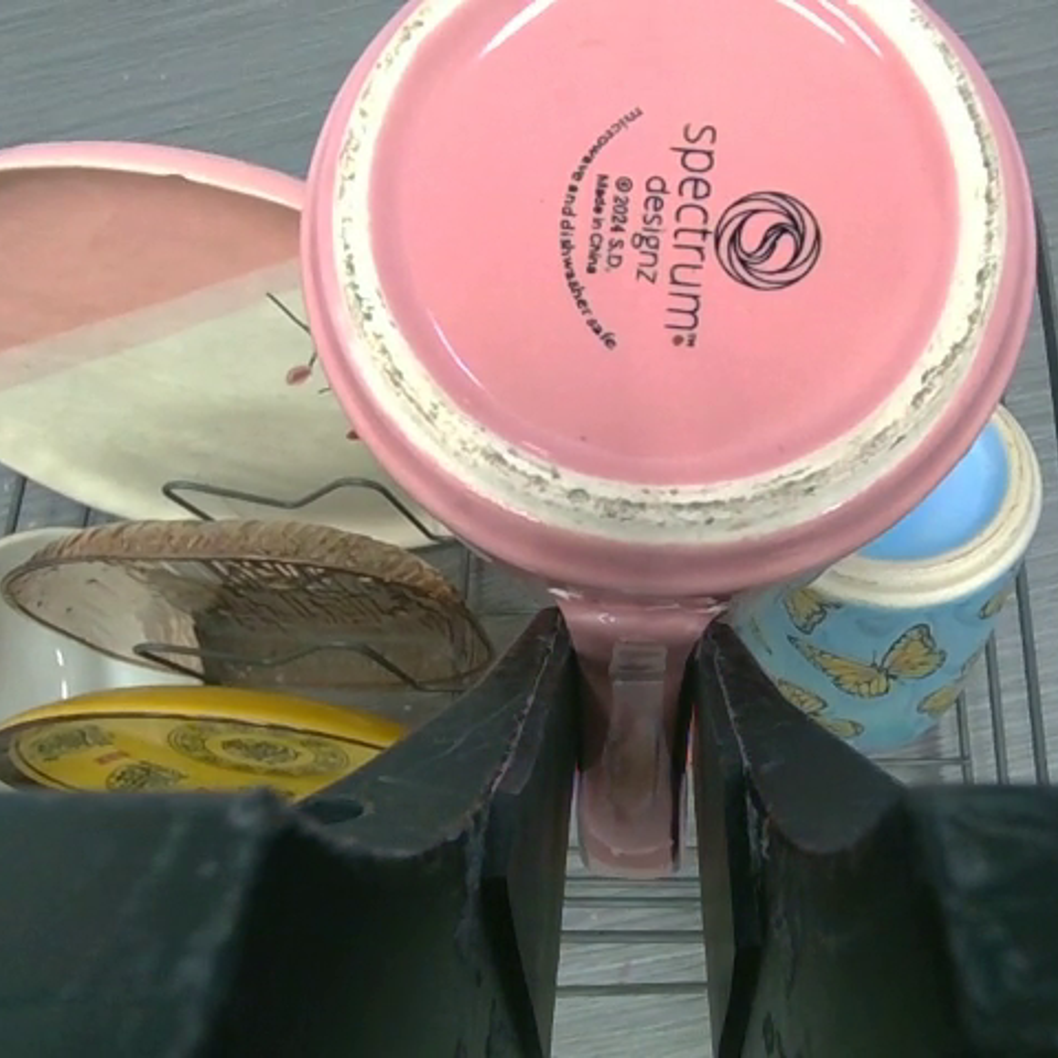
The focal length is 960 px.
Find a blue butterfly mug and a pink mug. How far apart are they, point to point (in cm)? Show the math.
Blue butterfly mug: at (869, 638), depth ≈ 25.9 cm
Pink mug: at (668, 221), depth ≈ 10.4 cm
Gap across the image ≈ 8.5 cm
Depth gap = 25.9 − 10.4 = 15.5 cm
Straight-line distance = √(gap across the image² + depth gap²) = √(8.5² + 15.5²) = 17.7 cm
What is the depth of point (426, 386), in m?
0.099
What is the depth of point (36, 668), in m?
0.344
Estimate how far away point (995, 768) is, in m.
0.365
